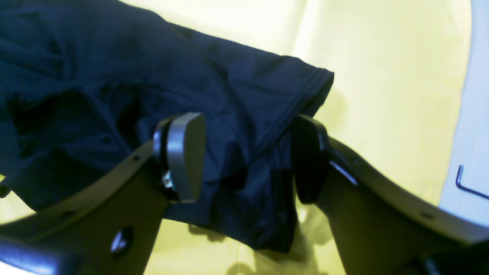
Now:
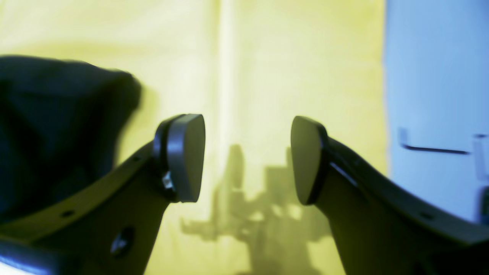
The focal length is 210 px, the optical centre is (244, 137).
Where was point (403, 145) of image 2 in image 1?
[457, 183]
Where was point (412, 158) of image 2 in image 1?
[464, 199]
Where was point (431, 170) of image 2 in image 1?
[482, 217]
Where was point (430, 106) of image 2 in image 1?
out of view
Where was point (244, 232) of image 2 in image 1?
hidden
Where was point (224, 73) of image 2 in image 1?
hidden
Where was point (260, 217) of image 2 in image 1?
hidden
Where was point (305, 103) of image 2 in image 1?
[365, 114]
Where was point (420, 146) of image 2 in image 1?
[476, 189]
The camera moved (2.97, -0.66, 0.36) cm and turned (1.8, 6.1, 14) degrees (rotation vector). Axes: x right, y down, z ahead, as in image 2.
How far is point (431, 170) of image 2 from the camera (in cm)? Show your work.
In image 1: (482, 217)
Lens distortion: too large to triangulate
Estimated depth: about 25.9 cm
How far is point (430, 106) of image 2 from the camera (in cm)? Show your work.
In image 1: out of view, so can't triangulate
Estimated depth: about 26.8 cm
